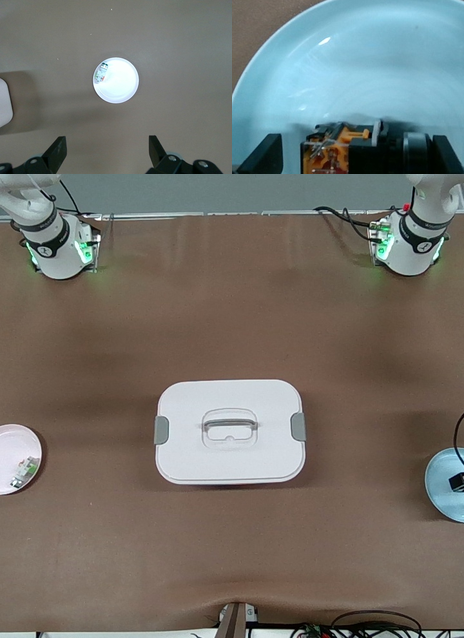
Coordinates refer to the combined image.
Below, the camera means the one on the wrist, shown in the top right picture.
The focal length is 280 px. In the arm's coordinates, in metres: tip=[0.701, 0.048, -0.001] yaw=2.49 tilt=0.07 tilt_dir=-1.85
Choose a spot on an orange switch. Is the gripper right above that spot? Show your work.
Orange switch: at (357, 166)
Going straight down, the gripper lands at: (356, 152)
Offset right in the picture ≈ 0.003 m
Offset up in the picture ≈ 0.006 m (measured parallel to the ground, though from here the point appears below the landing spot)
Picture right, in the arm's axes = (cos(yaw), sin(yaw)) = (cos(2.49), sin(2.49)) = (-0.795, 0.606)
Picture up, in the arm's axes = (-sin(yaw), cos(yaw)) = (-0.606, -0.795)
Move = offset right · picture right + offset up · picture up = 0.003 · (-0.795, 0.606) + 0.006 · (-0.606, -0.795) = (-0.006, -0.003) m
New position = tip + move = (0.701, 0.048) + (-0.006, -0.003) = (0.695, 0.045) m
Length of the move = √((-0.006)² + (-0.003)²) = 0.007 m
Lined up (within 0.02 m)? 0.007 < 0.02, so yes
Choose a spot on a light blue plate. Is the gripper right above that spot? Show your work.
Light blue plate: at (400, 51)
Going straight down, the gripper lands at: (356, 152)
Offset right in the picture ≈ 0.026 m
Offset up in the picture ≈ 0.060 m
Picture right, in the arm's axes = (cos(yaw), sin(yaw)) = (cos(2.49), sin(2.49)) = (-0.795, 0.606)
Picture up, in the arm's axes = (-sin(yaw), cos(yaw)) = (-0.606, -0.795)
Move = offset right · picture right + offset up · picture up = 0.026 · (-0.795, 0.606) + 0.060 · (-0.606, -0.795) = (-0.057, -0.032) m
New position = tip + move = (0.701, 0.048) + (-0.057, -0.032) = (0.644, 0.016) m
Length of the move = √((-0.057)² + (-0.032)²) = 0.065 m
Lined up (within 0.02 m)? 0.065 ≥ 0.02, so no
